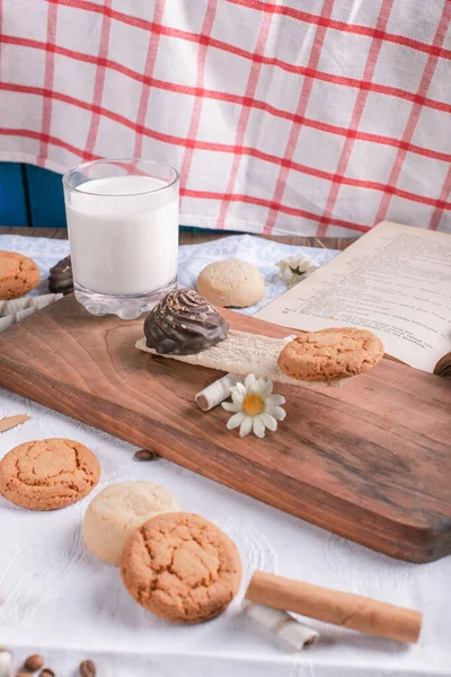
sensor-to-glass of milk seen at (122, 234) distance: 72.1cm
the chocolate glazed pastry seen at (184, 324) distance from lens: 68.4cm
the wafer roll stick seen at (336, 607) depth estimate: 53.2cm
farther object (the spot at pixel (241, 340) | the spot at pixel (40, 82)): the spot at pixel (40, 82)
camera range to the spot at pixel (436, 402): 65.4cm
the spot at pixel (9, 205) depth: 99.3cm
